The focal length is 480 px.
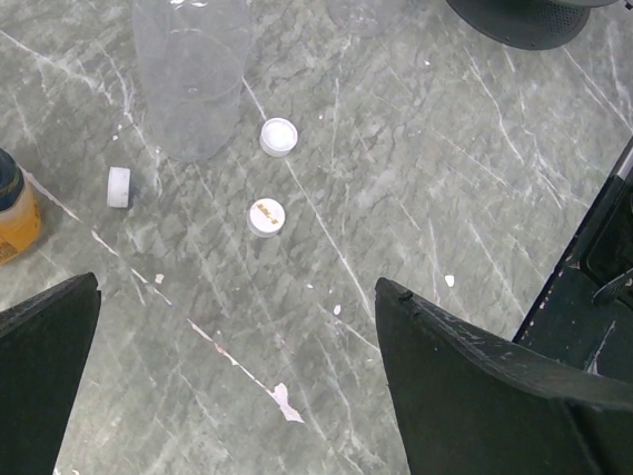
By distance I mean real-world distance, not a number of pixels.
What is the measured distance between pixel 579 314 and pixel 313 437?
0.267 meters

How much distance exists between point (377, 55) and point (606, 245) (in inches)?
10.97

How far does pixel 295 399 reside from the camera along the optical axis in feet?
1.189

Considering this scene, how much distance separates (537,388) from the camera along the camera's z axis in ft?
0.247

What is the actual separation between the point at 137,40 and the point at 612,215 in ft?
1.494

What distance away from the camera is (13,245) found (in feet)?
0.965

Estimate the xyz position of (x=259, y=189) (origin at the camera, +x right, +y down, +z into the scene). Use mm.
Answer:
(-48, -40, 399)

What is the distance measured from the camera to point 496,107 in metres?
0.501

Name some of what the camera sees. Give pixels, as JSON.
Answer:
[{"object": "clear bottle", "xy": [190, 62]}]

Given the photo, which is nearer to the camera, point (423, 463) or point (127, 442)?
point (423, 463)

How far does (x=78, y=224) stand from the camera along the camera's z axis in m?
0.346

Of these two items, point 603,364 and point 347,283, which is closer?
point 347,283

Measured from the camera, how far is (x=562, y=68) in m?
0.544

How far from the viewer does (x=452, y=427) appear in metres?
0.096

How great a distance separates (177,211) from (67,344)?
26.1 cm

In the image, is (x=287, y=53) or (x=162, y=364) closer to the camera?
(x=162, y=364)

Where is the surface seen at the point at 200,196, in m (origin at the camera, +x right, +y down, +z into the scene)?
(-0.094, -0.033, 0.382)

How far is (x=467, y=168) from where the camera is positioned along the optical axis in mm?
469
